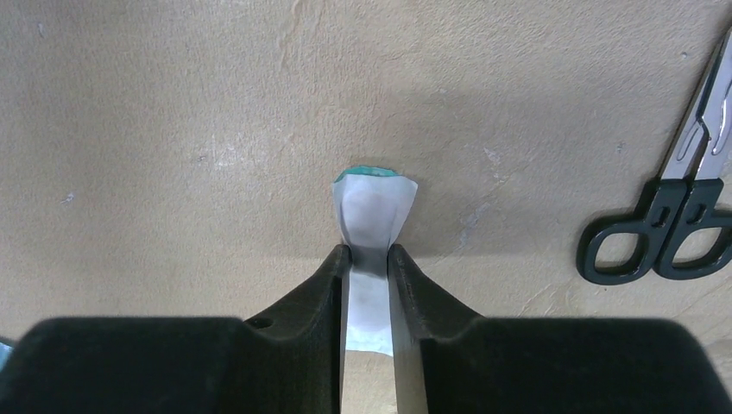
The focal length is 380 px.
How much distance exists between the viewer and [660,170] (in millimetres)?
134

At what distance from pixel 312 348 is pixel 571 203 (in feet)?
0.40

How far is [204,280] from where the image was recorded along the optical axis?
0.16 metres

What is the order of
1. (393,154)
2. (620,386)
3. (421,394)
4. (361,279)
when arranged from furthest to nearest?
(361,279) → (393,154) → (421,394) → (620,386)

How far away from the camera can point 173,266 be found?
15.5cm

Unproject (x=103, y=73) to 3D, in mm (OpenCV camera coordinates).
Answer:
(-84, -43, 115)

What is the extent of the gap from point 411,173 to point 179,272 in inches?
4.14

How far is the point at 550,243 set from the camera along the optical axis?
0.15 m

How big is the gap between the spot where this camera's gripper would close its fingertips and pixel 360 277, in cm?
1.2

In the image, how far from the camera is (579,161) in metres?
0.13

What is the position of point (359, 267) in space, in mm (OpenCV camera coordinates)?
(-5, 22, 151)

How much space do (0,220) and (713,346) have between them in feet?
1.06

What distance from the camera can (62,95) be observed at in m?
0.12

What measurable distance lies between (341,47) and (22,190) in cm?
12.8

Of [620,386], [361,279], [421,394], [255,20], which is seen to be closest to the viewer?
[620,386]

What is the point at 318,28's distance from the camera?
110mm

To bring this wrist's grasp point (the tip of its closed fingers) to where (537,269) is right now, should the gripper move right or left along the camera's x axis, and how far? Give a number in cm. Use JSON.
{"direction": "right", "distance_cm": 7.1}

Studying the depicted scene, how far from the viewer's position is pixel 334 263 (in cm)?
11.8

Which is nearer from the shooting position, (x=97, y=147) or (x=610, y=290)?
(x=97, y=147)

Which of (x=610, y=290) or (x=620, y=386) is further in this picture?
(x=610, y=290)

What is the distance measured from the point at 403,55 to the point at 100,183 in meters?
0.12

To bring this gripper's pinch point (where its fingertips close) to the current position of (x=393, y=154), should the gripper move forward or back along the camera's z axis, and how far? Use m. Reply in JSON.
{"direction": "back", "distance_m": 0.019}

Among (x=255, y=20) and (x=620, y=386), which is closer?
(x=620, y=386)

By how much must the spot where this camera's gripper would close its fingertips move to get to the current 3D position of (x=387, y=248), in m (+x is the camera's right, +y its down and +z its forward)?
(0.007, -0.001, -0.003)

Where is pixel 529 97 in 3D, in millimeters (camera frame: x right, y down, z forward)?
(51, -38, 121)

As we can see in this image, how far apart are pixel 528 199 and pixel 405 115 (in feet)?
0.19

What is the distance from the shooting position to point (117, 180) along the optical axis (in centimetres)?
13.4
